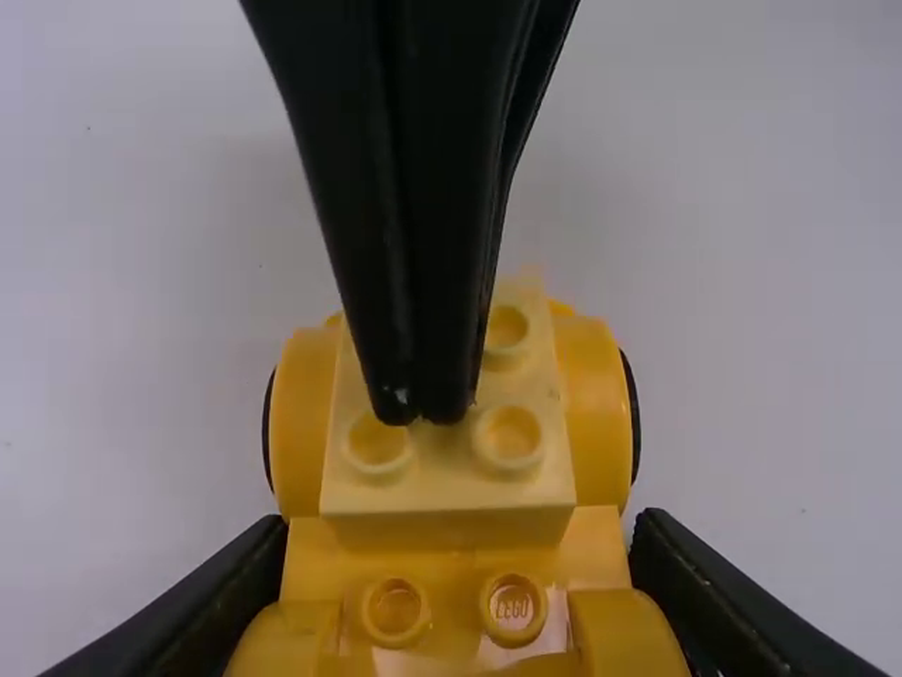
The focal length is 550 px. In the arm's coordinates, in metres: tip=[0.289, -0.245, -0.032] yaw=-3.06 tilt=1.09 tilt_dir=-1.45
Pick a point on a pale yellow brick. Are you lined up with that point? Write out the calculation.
Pale yellow brick: pixel (451, 473)
Going straight down, the gripper lands at: (465, 543)
Error right in the image ≈ 0.000 m
Error up in the image ≈ 0.001 m
Image right, in the arm's axes = (cos(yaw), sin(yaw)) = (cos(-3.06), sin(-3.06)) = (-0.997, -0.082)
Image up, in the arm's axes = (-sin(yaw), cos(yaw)) = (0.082, -0.997)
Move = error right * image right + error up * image up = 0.000 * (-0.997, -0.082) + 0.001 * (0.082, -0.997) = (0.000, -0.001) m
New position = tip + move = (0.289, -0.245) + (0.000, -0.001) = (0.289, -0.246) m
Distance to move = sqrt(0.000^2 + (-0.001)^2) = 0.001 m
Lined up (within 0.02 m)? 0.001 < 0.02, so yes
